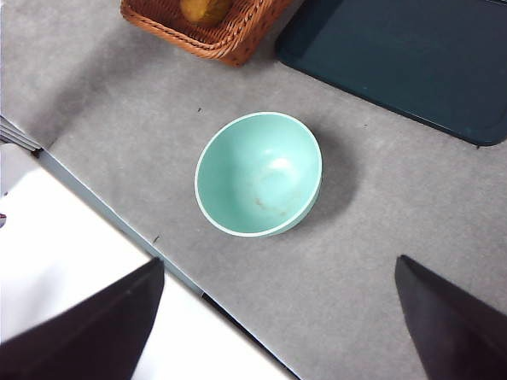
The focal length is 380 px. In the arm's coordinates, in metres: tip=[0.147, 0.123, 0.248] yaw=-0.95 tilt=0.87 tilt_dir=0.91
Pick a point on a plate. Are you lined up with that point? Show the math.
Plate: pixel (418, 49)
Spot straight below the gripper: (368, 328)
Error right in the image ~ 0.077 m
Error up in the image ~ 0.266 m
Image right, in the arm's axes = (cos(yaw), sin(yaw)) = (cos(-0.95), sin(-0.95)) = (0.582, -0.813)
Image up, in the arm's axes = (-sin(yaw), cos(yaw)) = (0.813, 0.582)
Move = error right * image right + error up * image up = 0.077 * (0.582, -0.813) + 0.266 * (0.813, 0.582) = (0.261, 0.092) m
New position = tip + move = (0.147, 0.123) + (0.261, 0.092) = (0.408, 0.215) m
Length of the move = sqrt(0.261**2 + 0.092**2) = 0.277 m
Lined up (within 0.02 m)? 0.277 >= 0.02, so no
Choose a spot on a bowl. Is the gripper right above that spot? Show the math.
Bowl: pixel (258, 173)
Spot straight below the gripper: (368, 328)
Error right in the image ~ -0.097 m
Error up in the image ~ 0.149 m
Image right, in the arm's axes = (cos(yaw), sin(yaw)) = (cos(-0.95), sin(-0.95)) = (0.582, -0.813)
Image up, in the arm's axes = (-sin(yaw), cos(yaw)) = (0.813, 0.582)
Move = error right * image right + error up * image up = -0.097 * (0.582, -0.813) + 0.149 * (0.813, 0.582) = (0.065, 0.166) m
New position = tip + move = (0.147, 0.123) + (0.065, 0.166) = (0.212, 0.289) m
Length of the move = sqrt(0.065**2 + 0.166**2) = 0.178 m
Lined up (within 0.02 m)? 0.178 >= 0.02, so no
